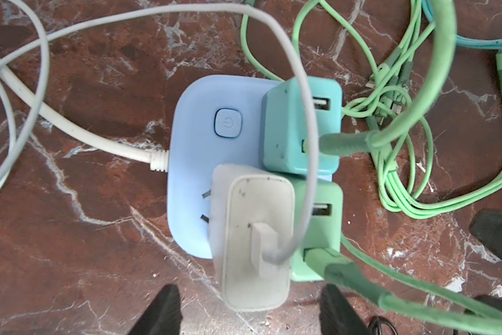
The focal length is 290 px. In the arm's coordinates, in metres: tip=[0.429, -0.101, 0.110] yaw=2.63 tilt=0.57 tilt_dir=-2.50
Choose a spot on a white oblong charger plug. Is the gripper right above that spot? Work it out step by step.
White oblong charger plug: at (253, 237)
Going straight down, the gripper lands at: (242, 291)
Error right in the picture ~ 0.004 m
Error up in the picture ~ 0.018 m
Picture right, in the arm's axes = (cos(yaw), sin(yaw)) = (cos(2.63), sin(2.63)) = (-0.872, 0.490)
Picture up, in the arm's axes = (-sin(yaw), cos(yaw)) = (-0.490, -0.872)
Move = error right * picture right + error up * picture up = 0.004 * (-0.872, 0.490) + 0.018 * (-0.490, -0.872) = (-0.012, -0.014) m
Target = tip + move = (0.429, -0.101) + (-0.012, -0.014) = (0.417, -0.115) m
Distance to move = sqrt((-0.012)**2 + (-0.014)**2) = 0.018 m
Lined up (within 0.02 m)? 0.018 < 0.02, so yes
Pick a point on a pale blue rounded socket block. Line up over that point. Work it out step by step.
Pale blue rounded socket block: at (198, 130)
Going straight down, the gripper lands at: (242, 291)
Error right in the picture ~ -0.013 m
Error up in the picture ~ 0.056 m
Picture right, in the arm's axes = (cos(yaw), sin(yaw)) = (cos(2.63), sin(2.63)) = (-0.872, 0.490)
Picture up, in the arm's axes = (-sin(yaw), cos(yaw)) = (-0.490, -0.872)
Move = error right * picture right + error up * picture up = -0.013 * (-0.872, 0.490) + 0.056 * (-0.490, -0.872) = (-0.016, -0.055) m
Target = tip + move = (0.429, -0.101) + (-0.016, -0.055) = (0.413, -0.156) m
Distance to move = sqrt((-0.016)**2 + (-0.055)**2) = 0.057 m
Lined up before moving (within 0.02 m)? 0.057 >= 0.02, so no
